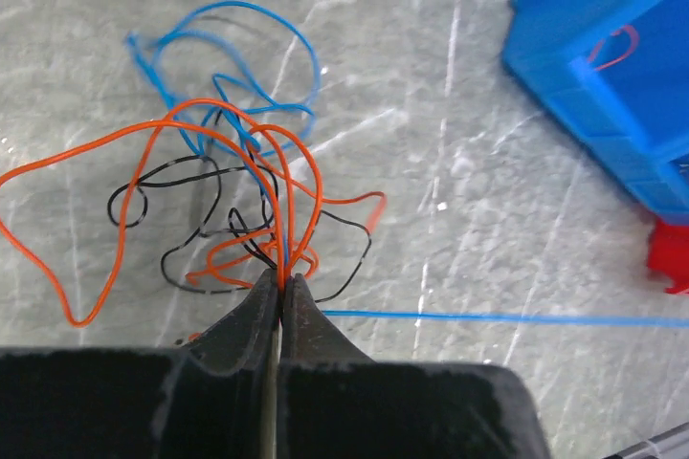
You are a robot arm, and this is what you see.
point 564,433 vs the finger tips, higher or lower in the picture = lower
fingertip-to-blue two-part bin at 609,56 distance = 40.4 cm
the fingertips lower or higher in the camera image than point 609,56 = lower
